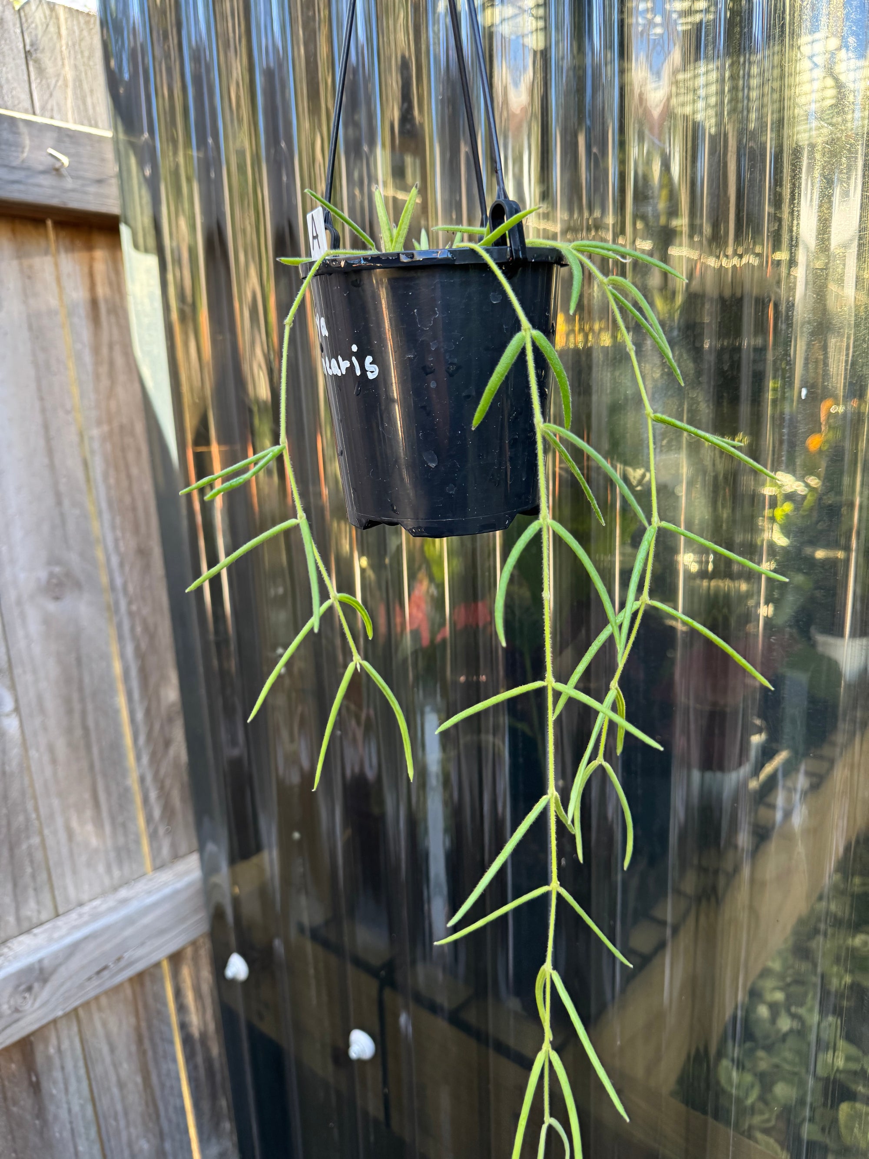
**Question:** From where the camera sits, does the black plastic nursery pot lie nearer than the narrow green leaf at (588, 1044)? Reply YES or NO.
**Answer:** NO

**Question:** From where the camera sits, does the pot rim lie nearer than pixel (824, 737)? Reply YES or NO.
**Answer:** YES

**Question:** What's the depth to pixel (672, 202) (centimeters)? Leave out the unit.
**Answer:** 71.6

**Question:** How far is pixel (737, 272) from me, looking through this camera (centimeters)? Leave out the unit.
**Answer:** 70.2

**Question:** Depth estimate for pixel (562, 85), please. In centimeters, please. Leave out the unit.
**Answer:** 75.1

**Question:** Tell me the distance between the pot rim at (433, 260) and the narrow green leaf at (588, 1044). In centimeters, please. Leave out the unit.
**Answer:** 35.6

